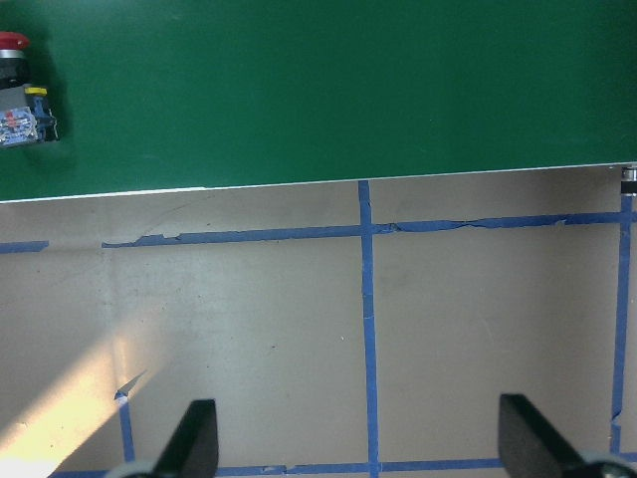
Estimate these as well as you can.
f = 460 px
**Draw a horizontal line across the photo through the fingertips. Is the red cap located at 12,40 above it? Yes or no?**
Yes

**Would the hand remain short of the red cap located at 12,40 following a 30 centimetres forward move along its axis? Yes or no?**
No

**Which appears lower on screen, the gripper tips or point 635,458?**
Point 635,458

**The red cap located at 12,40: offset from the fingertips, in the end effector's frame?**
Left by 23.1 centimetres, up by 17.9 centimetres, forward by 18.6 centimetres

